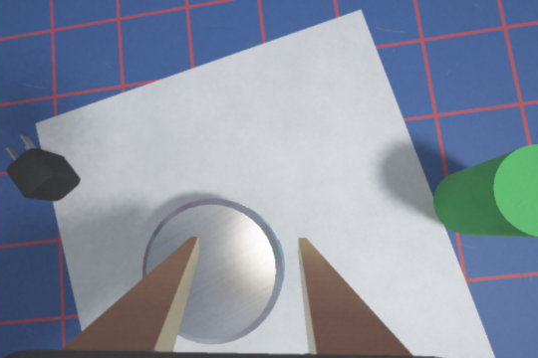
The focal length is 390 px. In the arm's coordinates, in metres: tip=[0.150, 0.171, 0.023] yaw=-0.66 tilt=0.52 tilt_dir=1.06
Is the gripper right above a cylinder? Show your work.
Cylinder: at (512, 195)
Where the gripper would land: (265, 240)
Offset right in the image ≈ 0.113 m
Offset up in the image ≈ 0.021 m
Image right, in the arm's axes = (cos(yaw), sin(yaw)) = (cos(-0.66), sin(-0.66)) = (0.790, -0.613)
Image up, in the arm's axes = (-sin(yaw), cos(yaw)) = (0.613, 0.790)
Move = offset right × image right + offset up × image up = 0.113 × (0.790, -0.613) + 0.021 × (0.613, 0.790) = (0.102, -0.053) m
New position = tip + move = (0.150, 0.171) + (0.102, -0.053) = (0.252, 0.118) m
Distance to move = √(0.102² + (-0.053)²) = 0.115 m
Lined up (within 0.02 m)? 0.115 ≥ 0.02, so no
